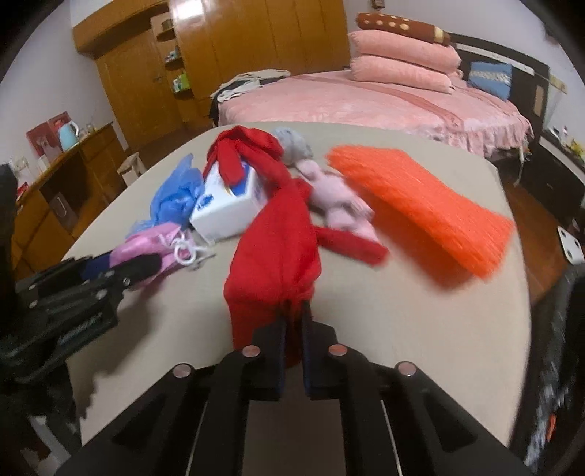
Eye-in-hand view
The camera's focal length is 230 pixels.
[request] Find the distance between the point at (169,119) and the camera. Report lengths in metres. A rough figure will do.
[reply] 2.54 metres from the camera.
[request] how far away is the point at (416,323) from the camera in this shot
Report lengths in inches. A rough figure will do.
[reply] Depth: 4 inches.
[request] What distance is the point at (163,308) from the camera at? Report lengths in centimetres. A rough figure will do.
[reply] 15 centimetres from the camera.
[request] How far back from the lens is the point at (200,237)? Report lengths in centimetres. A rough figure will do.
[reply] The depth is 19 centimetres.
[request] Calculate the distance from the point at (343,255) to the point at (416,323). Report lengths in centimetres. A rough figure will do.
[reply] Approximately 7 centimetres.
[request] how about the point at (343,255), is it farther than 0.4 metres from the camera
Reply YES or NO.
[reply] NO
